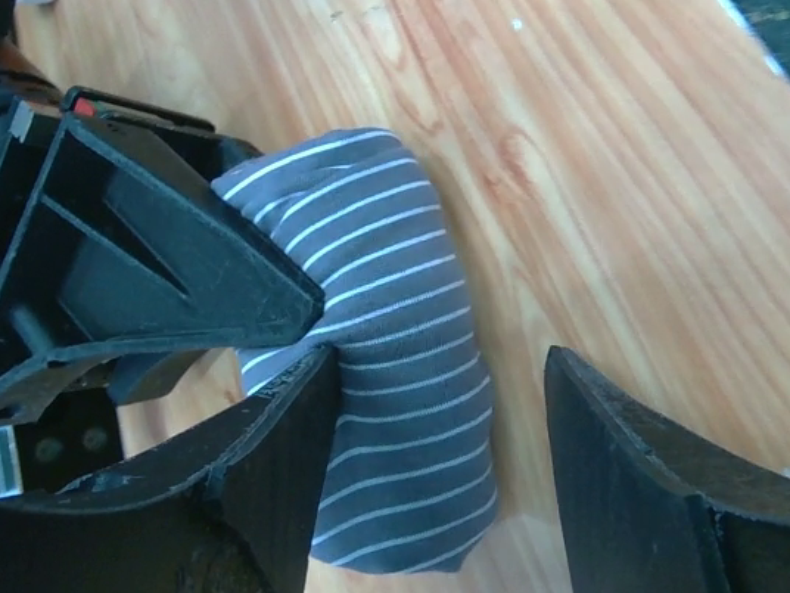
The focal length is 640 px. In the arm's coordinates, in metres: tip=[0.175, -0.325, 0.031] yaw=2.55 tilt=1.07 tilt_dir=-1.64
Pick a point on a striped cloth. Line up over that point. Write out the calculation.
Striped cloth: at (338, 195)
Spot straight below the gripper: (441, 358)
Offset right in the image ≈ -0.018 m
Offset up in the image ≈ 0.037 m
Image right, in the arm's axes = (cos(yaw), sin(yaw)) = (cos(2.55), sin(2.55)) = (-0.830, 0.558)
Image up, in the arm's axes = (-sin(yaw), cos(yaw)) = (-0.558, -0.830)
Move = offset right · image right + offset up · image up = -0.018 · (-0.830, 0.558) + 0.037 · (-0.558, -0.830) = (-0.006, -0.041) m
Goal = tip + move = (0.175, -0.325) + (-0.006, -0.041) = (0.169, -0.366) m
Length of the move = √((-0.006)² + (-0.041)²) = 0.041 m
Lined up before moving (within 0.02 m)? 0.041 ≥ 0.02, so no
